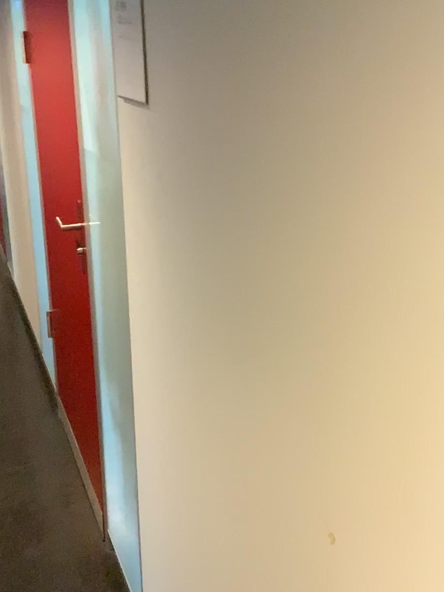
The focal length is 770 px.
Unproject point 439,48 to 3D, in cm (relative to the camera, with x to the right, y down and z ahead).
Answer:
(17, -20, 59)

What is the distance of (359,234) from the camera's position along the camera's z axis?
2.51ft

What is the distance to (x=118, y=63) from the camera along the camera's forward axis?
1.68 meters

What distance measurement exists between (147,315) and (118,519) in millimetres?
966

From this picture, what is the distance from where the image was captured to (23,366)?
3.98 meters

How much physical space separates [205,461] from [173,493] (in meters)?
0.33

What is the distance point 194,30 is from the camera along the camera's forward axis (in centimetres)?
116

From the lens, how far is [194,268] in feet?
4.35

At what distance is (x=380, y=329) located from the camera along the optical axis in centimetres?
75

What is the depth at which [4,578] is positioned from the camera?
2.49 metres

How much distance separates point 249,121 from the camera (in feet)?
3.26

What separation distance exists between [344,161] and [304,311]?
210 millimetres

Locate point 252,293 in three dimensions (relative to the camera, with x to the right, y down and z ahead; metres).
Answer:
(0.04, 0.00, 1.07)

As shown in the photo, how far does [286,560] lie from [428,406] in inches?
19.1

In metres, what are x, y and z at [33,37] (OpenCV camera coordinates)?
(-0.64, -0.87, 2.60)

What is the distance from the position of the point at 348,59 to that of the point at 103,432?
6.05 ft

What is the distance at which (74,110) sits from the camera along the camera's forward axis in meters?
2.39
